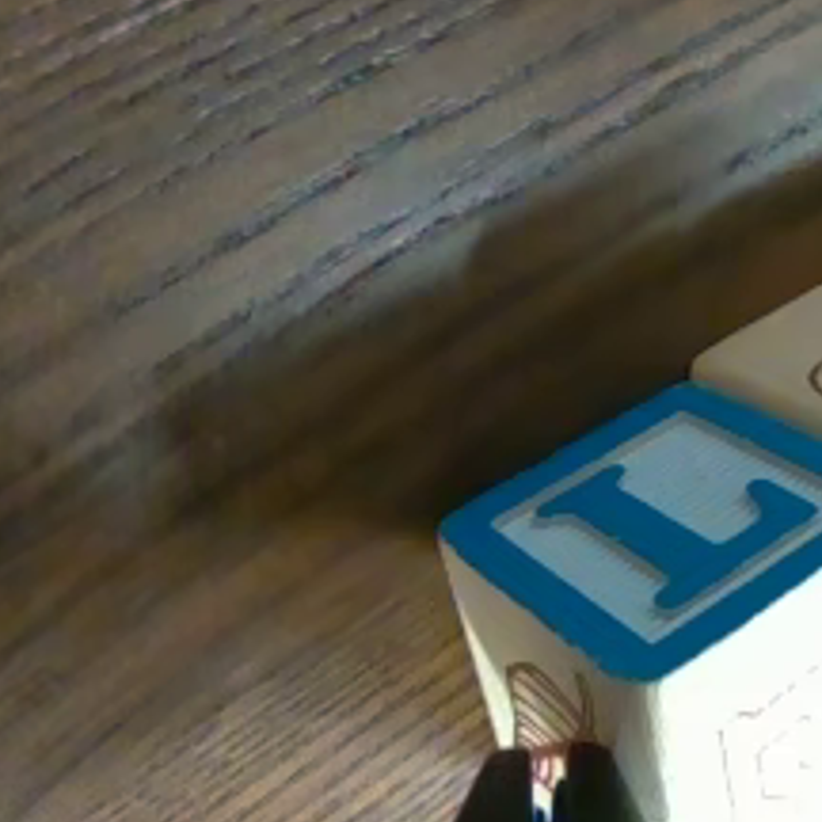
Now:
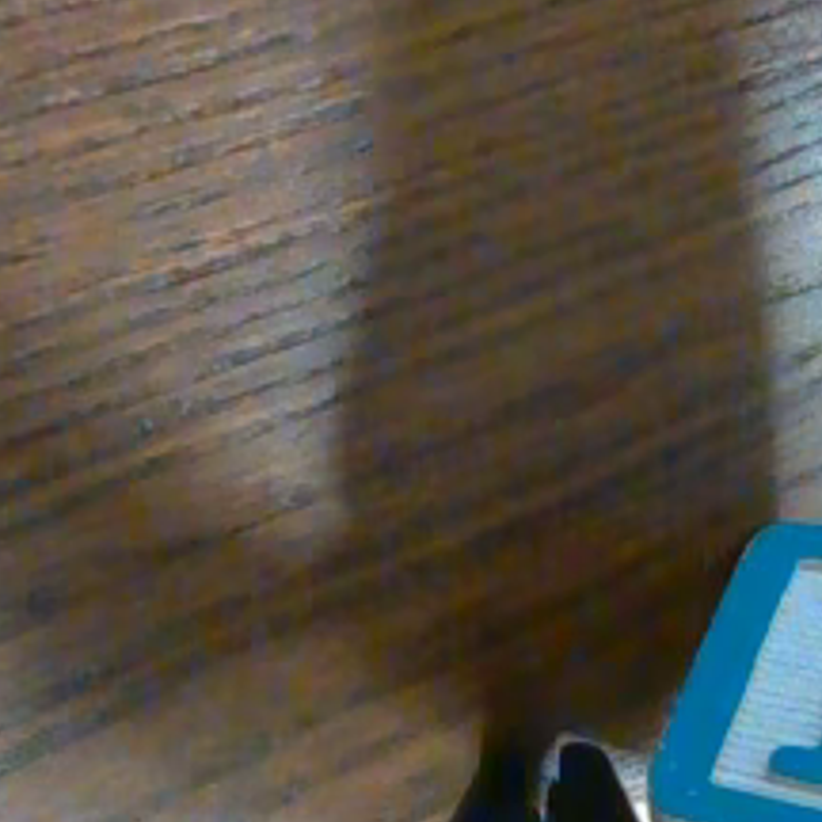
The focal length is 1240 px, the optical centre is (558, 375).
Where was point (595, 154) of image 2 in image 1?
out of view
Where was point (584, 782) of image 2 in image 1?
on the gripper
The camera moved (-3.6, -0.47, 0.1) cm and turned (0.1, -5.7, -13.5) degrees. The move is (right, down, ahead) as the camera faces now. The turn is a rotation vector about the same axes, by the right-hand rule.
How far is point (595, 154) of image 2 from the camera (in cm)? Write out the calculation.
Match in image 1: out of view, so can't triangulate
Estimated depth ≈ 7.7 cm
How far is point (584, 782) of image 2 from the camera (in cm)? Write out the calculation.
Match in image 1: it moves with the camera, so can't triangulate
Estimated depth ≈ 8.3 cm
